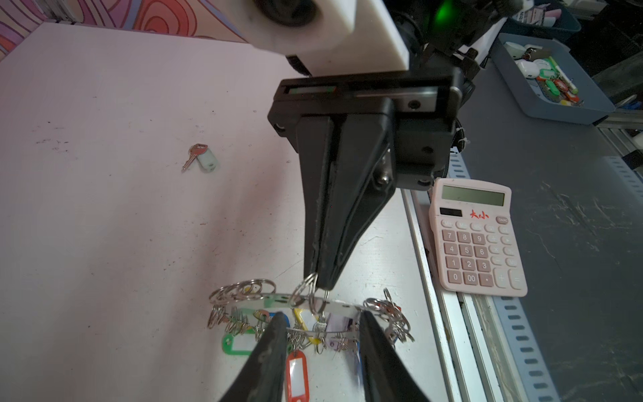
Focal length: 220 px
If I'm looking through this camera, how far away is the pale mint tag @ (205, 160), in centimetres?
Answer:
Looks like 34.9 centimetres.
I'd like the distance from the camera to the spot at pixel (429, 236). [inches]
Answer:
The camera is 13.3 inches from the spot at pixel (429, 236).
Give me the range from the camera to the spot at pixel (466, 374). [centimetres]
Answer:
I'd say 25.7 centimetres.
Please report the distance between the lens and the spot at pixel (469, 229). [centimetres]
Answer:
That's 31.7 centimetres.
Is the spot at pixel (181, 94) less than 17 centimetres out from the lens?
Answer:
no
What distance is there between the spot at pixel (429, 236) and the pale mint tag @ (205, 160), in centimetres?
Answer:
35.8 centimetres
